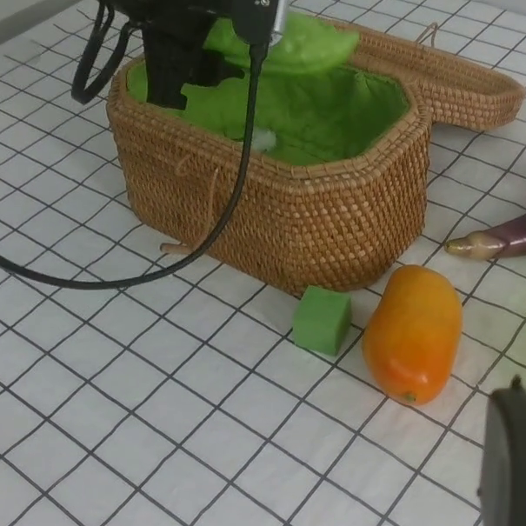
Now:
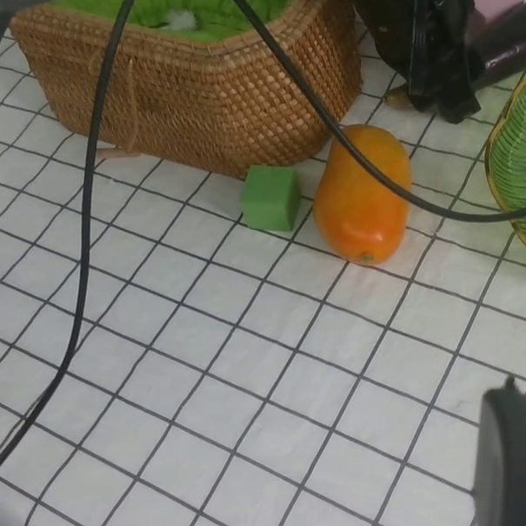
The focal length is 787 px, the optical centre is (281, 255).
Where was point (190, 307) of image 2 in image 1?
[226, 413]
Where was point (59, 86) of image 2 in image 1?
[142, 179]
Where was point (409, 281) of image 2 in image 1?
[445, 428]
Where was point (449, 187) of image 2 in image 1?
[497, 342]
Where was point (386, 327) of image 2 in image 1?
[417, 471]
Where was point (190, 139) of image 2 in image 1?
[255, 251]
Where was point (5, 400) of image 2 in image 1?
[30, 472]
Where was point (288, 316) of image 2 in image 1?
[320, 441]
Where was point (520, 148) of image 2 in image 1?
out of view
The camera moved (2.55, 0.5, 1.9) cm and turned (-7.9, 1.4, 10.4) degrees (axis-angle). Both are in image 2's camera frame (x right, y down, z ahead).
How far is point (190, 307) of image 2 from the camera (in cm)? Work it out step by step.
Same point in image 1: (226, 413)
Lens distortion: small
Without the rotation = (226, 413) rotated by (7.9, -1.4, -10.4) degrees = (227, 312)
Parallax in x = 227 − 190 = 37 px
Pixels from centre = 227 − 281 = -54 px
Depth = (focal length × move right − pixels from centre × move ahead) / parallax = (787 × 2.55 − (-54) × 1.9) / 37 = (2006.85 − (-102.6)) / 37 = 2109.45 / 37 = 57.0 cm
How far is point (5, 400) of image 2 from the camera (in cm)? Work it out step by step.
Same point in image 1: (30, 472)
Lens distortion: small
Without the rotation = (30, 472) rotated by (7.9, -1.4, -10.4) degrees = (50, 402)
Parallax in x = 50 − 5 = 45 px
Pixels from centre = 50 − 281 = -231 px
Depth = (focal length × move right − pixels from centre × move ahead) / parallax = (787 × 2.55 − (-231) × 1.9) / 45 = (2006.85 − (-438.9)) / 45 = 2445.75 / 45 = 54.4 cm
